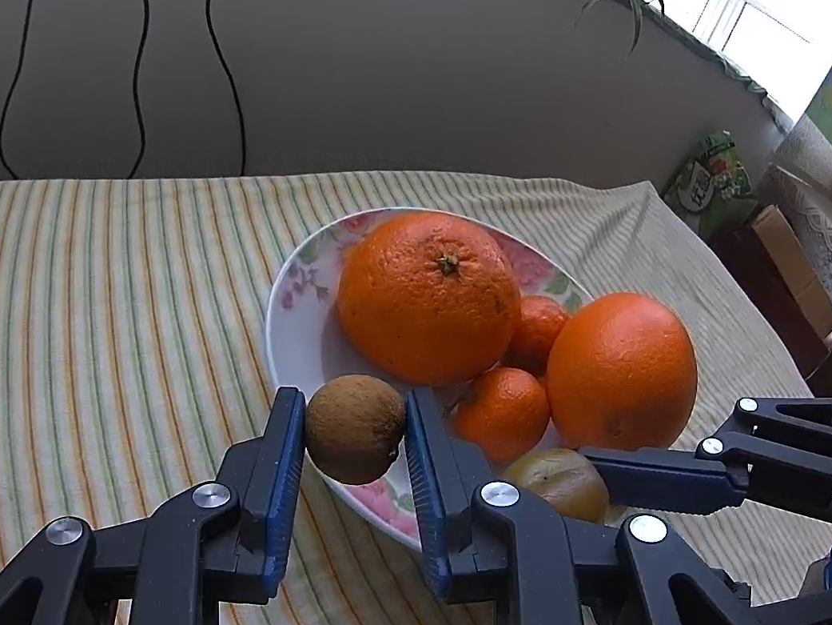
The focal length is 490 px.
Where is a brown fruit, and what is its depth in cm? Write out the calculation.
Position in the image: (355, 428)
Opposite edges: (355, 374), (355, 485)
Size in pixels = 485 - 374 = 111 px
Real size ≈ 2.7 cm
Distance = focal length · real size / size in pixels = 490 · 2.7 / 111 = 11.9 cm
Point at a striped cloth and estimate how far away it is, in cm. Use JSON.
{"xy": [45, 320], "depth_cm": 17.9}
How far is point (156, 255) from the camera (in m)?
0.224
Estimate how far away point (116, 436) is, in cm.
15.8
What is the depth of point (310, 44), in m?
0.403
